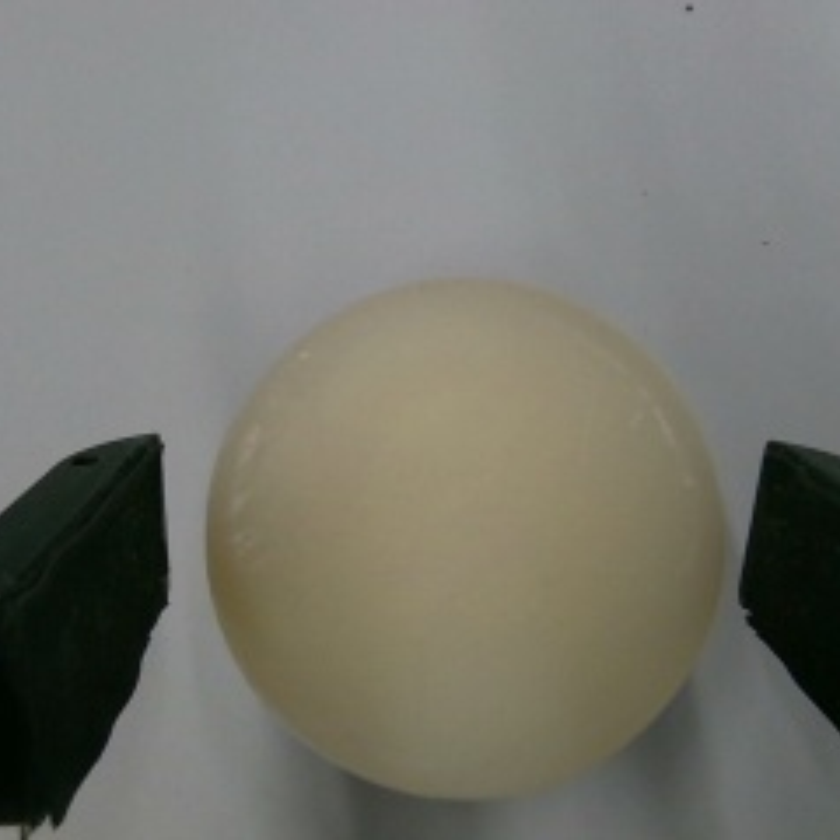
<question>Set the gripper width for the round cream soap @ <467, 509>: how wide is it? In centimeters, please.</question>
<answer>6.1 cm</answer>
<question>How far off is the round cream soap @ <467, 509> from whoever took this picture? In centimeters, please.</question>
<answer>8.7 cm</answer>
